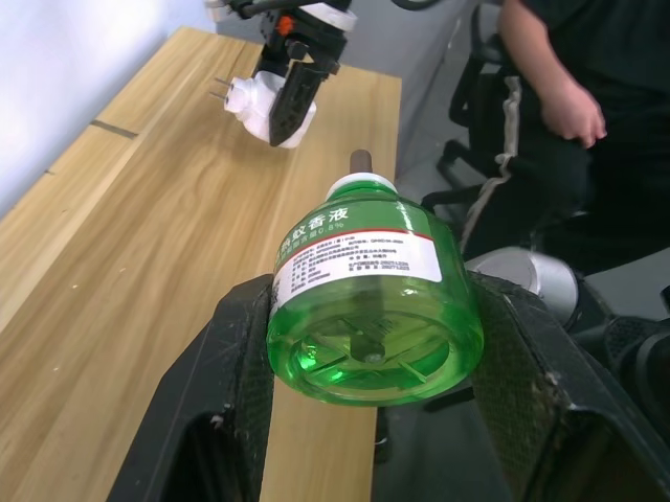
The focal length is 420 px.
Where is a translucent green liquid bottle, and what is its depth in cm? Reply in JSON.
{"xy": [366, 304], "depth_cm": 7.0}
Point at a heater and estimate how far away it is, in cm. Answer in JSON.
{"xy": [262, 106], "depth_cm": 33.0}
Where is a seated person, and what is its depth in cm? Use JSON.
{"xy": [555, 94], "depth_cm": 82.8}
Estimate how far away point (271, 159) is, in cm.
39.3
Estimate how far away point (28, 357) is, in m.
0.260
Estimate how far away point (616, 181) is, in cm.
90.0
